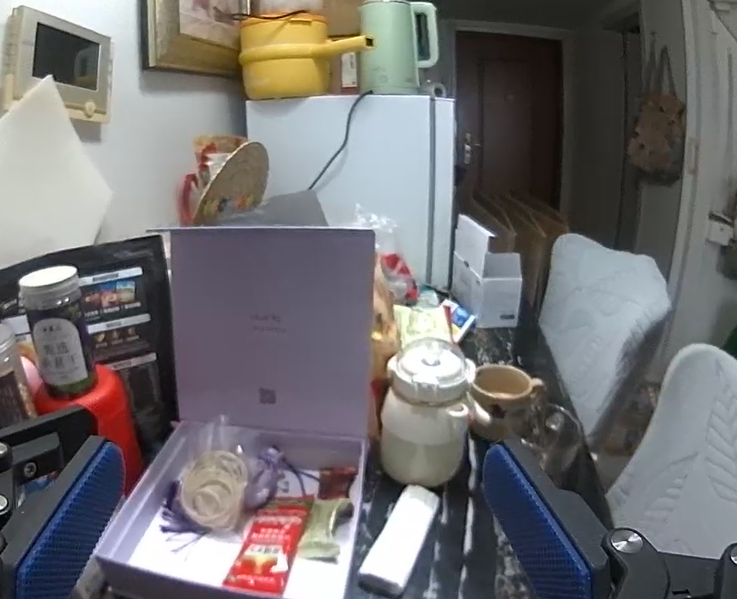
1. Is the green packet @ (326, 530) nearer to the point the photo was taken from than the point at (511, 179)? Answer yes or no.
Yes
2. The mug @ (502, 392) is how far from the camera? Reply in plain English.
It's 24.5 inches away.
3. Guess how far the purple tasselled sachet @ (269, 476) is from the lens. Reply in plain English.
It's 18.8 inches away.
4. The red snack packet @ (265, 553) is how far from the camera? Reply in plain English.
The camera is 15.5 inches from the red snack packet @ (265, 553).
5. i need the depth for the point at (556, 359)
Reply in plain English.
33.6 inches from the camera.
